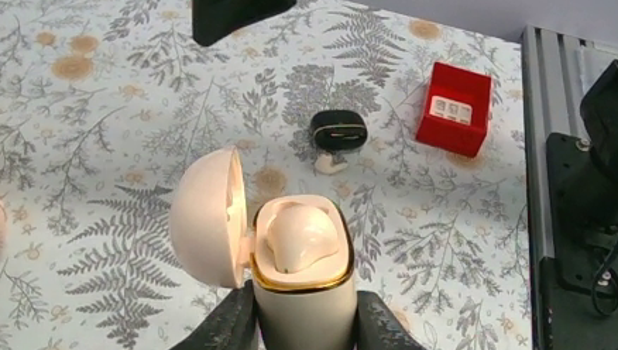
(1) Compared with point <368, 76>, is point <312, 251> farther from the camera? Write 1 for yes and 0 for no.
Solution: 0
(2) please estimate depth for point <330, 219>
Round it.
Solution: Point <330, 219> sits 13 centimeters from the camera.
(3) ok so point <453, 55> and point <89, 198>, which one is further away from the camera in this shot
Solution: As for point <453, 55> and point <89, 198>, the farther away is point <453, 55>.
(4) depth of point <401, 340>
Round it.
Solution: The photo places point <401, 340> at a depth of 11 centimeters.
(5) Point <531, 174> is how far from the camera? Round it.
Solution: The scene depth at point <531, 174> is 62 centimeters.
